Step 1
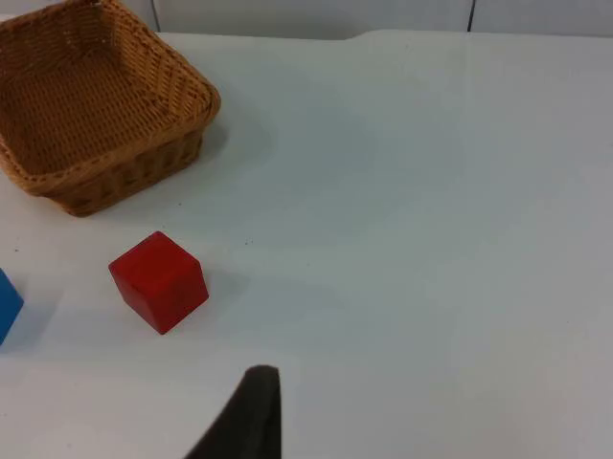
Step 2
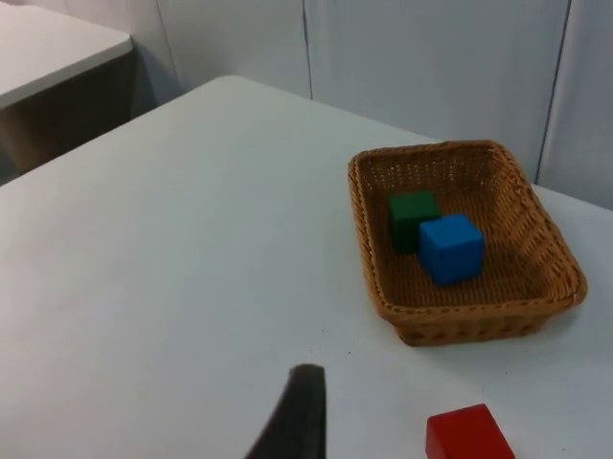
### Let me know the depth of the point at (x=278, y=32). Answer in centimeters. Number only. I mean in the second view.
96.3

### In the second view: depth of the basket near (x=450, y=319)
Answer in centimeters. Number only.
51.6

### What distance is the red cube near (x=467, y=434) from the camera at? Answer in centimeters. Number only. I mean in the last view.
44.4

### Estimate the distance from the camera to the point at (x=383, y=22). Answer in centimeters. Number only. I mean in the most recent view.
81.2

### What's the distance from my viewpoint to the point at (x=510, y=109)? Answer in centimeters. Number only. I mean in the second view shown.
75.4

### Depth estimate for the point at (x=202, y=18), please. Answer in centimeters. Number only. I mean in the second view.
107.7

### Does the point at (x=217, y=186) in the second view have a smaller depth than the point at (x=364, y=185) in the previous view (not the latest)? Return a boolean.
false

